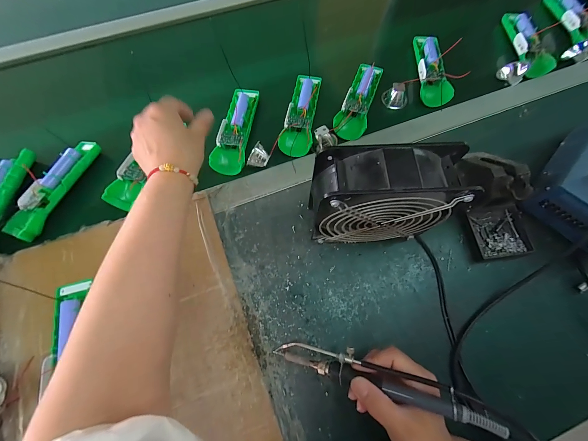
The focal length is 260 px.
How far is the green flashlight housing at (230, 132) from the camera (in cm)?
42.4
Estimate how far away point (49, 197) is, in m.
0.370
